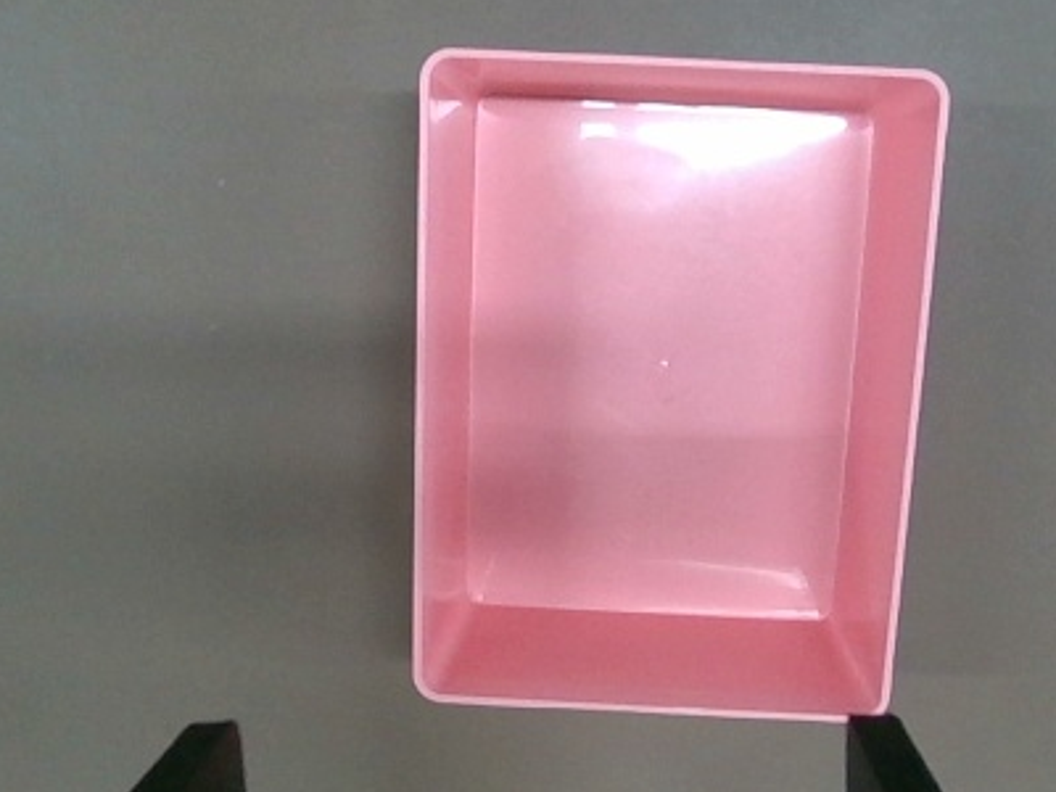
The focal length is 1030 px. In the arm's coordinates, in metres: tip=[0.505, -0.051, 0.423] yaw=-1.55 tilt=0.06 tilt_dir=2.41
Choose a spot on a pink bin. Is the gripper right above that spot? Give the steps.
Pink bin: pixel (679, 252)
Going straight down, the gripper lands at: (619, 347)
Error right in the image ≈ 0.035 m
Error up in the image ≈ 0.054 m
Image right, in the arm's axes = (cos(yaw), sin(yaw)) = (cos(-1.55), sin(-1.55)) = (0.021, -1.000)
Image up, in the arm's axes = (-sin(yaw), cos(yaw)) = (1.000, 0.021)
Move = error right · image right + error up · image up = 0.035 · (0.021, -1.000) + 0.054 · (1.000, 0.021) = (0.055, -0.034) m
New position = tip + move = (0.505, -0.051) + (0.055, -0.034) = (0.560, -0.085) m
Length of the move = √(0.055² + (-0.034)²) = 0.065 m
Lined up (within 0.02 m)? 0.065 ≥ 0.02, so no
